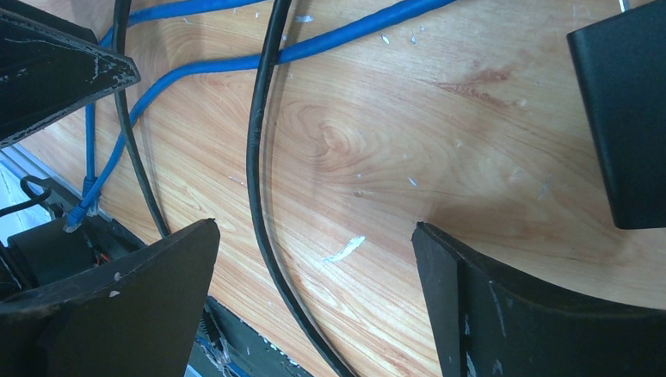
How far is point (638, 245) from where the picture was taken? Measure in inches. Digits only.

4.3

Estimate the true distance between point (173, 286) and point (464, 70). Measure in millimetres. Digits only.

111

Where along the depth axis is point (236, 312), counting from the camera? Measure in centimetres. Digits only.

27.4

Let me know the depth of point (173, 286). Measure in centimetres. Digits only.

10.5

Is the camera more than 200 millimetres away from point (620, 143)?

nope

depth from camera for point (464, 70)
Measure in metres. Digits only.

0.119

